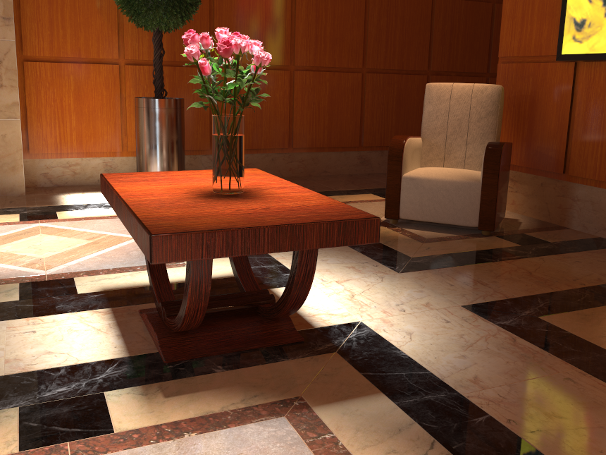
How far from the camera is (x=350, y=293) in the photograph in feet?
9.48

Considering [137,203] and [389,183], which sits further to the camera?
[389,183]

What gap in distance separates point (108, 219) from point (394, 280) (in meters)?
2.14

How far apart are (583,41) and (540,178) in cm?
101

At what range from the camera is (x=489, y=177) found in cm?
392

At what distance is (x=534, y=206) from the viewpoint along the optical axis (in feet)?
15.1

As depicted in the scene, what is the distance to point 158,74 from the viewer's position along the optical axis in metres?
4.96

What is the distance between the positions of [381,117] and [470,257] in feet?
10.8

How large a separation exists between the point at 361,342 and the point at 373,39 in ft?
15.1

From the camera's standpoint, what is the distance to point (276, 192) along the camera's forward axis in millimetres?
2363

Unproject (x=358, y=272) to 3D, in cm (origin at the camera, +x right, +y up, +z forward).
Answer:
(28, -23, 320)

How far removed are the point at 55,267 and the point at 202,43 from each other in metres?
1.58

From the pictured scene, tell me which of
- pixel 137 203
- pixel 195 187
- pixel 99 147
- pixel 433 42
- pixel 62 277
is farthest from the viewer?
pixel 433 42

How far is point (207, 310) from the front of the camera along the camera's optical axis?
238 centimetres

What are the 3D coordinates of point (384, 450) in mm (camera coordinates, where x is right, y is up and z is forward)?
(216, -590, 1672)

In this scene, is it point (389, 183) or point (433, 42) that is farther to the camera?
point (433, 42)

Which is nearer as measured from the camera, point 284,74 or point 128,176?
point 128,176

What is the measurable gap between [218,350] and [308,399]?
0.45 meters

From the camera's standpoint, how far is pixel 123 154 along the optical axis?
5578 millimetres

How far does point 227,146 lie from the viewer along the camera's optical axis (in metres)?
2.25

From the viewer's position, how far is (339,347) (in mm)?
2307

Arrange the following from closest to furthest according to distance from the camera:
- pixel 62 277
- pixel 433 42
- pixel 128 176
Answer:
pixel 128 176
pixel 62 277
pixel 433 42

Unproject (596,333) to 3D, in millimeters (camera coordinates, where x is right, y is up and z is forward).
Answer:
(1168, -420, 2486)
